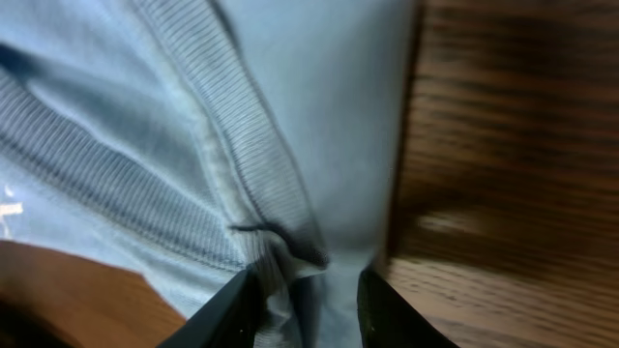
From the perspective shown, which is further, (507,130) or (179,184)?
(179,184)

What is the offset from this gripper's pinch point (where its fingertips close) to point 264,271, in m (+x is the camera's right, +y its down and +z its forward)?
(-0.013, -0.005, 0.000)

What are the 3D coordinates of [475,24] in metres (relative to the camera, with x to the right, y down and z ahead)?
(0.039, -0.034, 0.071)

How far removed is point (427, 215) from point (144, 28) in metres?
0.096

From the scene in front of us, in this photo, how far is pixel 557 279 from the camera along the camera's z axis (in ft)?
0.276

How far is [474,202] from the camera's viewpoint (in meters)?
0.086

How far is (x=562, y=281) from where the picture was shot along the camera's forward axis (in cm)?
8.4

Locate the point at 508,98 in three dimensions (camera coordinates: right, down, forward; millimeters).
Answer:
(48, -18, 74)

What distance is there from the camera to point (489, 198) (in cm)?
8.4

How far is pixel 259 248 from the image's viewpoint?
9.5 cm

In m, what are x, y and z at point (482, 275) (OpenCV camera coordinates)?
(0.052, 0.031, 0.093)

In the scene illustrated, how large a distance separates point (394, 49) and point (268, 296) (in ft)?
0.255

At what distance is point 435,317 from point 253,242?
0.067 meters

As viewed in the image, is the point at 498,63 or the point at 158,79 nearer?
the point at 498,63

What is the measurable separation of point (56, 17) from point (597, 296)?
6.93 inches

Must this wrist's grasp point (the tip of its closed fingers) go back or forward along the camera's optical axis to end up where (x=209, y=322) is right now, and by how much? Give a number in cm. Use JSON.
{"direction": "back", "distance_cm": 3.3}

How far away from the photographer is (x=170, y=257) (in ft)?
0.366

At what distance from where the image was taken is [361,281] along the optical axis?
0.091 metres

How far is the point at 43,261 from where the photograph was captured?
0.256 m

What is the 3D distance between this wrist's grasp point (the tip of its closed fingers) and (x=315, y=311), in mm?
19

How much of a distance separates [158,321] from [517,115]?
8.82 inches

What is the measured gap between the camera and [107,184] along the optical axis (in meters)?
0.109

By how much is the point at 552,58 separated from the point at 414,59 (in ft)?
0.095

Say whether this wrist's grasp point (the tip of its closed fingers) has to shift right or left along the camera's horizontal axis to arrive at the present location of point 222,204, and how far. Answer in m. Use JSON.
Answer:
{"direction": "left", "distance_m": 0.026}
